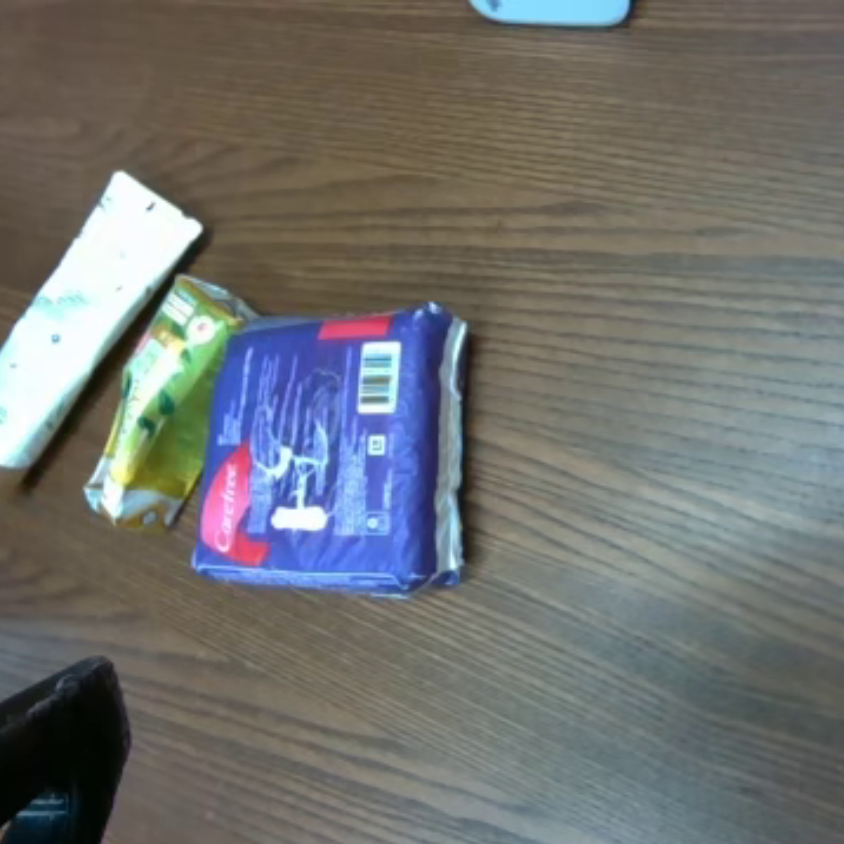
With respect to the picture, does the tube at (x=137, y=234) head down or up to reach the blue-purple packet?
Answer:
down
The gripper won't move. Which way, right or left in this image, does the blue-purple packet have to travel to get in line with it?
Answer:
right
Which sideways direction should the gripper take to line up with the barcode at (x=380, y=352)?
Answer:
left
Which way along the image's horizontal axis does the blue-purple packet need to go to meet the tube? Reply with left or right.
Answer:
left
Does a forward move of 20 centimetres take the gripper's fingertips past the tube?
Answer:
no
